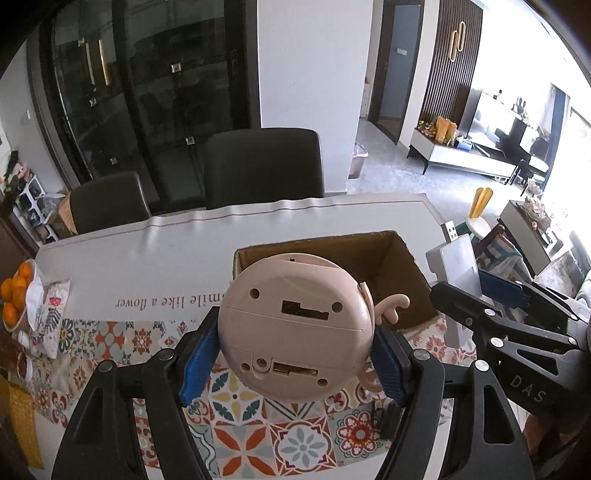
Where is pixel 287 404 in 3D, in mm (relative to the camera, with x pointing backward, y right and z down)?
(-285, -8, 229)

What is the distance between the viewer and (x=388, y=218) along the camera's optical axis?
1.744 ft

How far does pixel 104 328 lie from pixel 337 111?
1394 mm

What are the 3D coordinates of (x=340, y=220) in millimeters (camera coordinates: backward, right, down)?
(-522, 112, -73)

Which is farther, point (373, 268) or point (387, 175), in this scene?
point (387, 175)

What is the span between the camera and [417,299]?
0.26 metres

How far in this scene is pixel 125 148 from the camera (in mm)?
1099

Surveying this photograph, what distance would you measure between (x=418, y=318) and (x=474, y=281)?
0.14 meters

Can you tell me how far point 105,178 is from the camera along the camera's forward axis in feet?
1.57

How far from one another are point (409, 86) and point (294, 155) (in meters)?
2.31

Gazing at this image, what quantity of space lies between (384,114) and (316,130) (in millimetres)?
2428

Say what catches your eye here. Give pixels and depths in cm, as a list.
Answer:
- pink pig toy (296, 332): 7.6 cm

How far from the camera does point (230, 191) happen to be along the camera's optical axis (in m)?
0.67

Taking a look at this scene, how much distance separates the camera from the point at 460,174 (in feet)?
7.00

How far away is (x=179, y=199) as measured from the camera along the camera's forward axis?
1.50 meters

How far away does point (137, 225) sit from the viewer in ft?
1.66

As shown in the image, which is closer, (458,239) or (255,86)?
(458,239)

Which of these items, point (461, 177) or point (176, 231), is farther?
point (461, 177)
